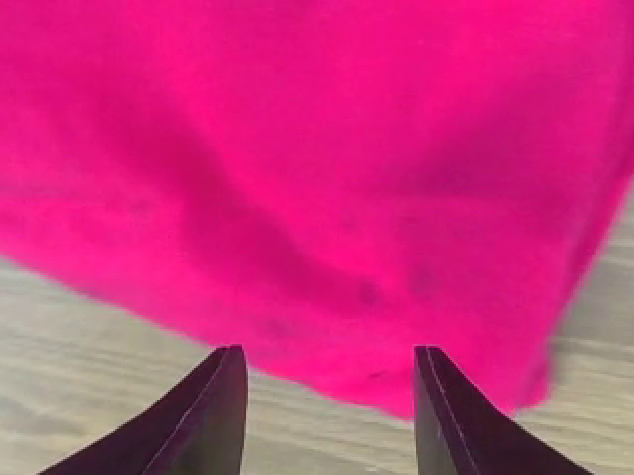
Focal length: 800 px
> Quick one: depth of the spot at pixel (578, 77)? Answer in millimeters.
About 168 millimeters.
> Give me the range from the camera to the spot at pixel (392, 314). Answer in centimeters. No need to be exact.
About 21 centimeters.
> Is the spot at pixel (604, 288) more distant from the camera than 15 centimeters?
Yep.
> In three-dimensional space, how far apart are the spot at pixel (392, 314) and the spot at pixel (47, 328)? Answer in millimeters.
About 137 millimeters.
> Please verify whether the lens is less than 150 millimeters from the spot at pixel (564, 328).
Nope.
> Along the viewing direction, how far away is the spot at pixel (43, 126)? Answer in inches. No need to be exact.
About 8 inches.
